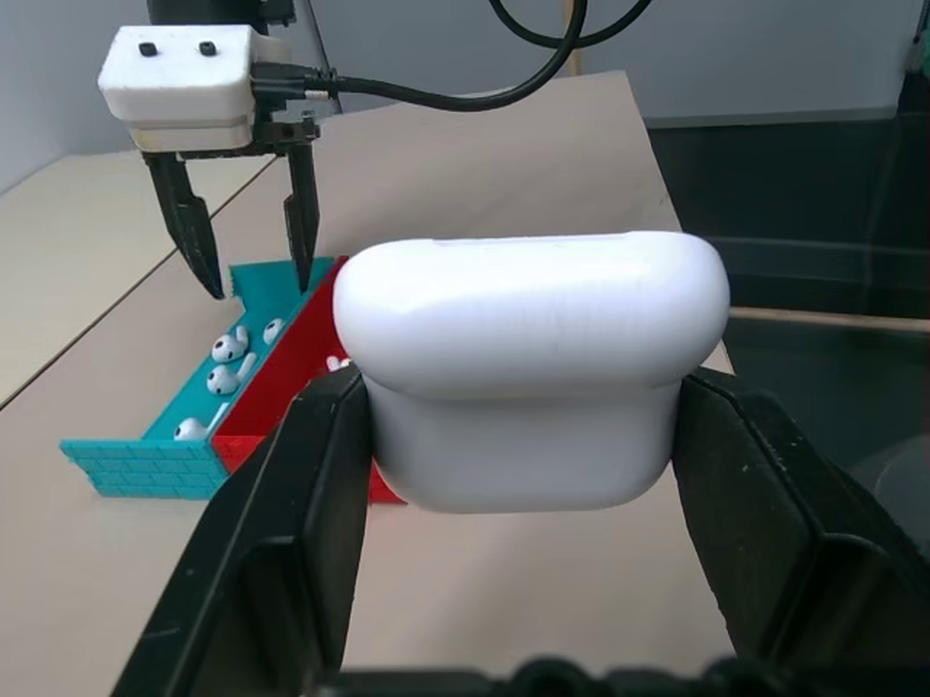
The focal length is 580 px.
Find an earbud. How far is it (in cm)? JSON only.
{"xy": [227, 349], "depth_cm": 29.5}
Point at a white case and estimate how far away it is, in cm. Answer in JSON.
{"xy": [525, 362], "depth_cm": 7.3}
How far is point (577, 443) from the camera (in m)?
0.087
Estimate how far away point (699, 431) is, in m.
0.084
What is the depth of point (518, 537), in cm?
18.3
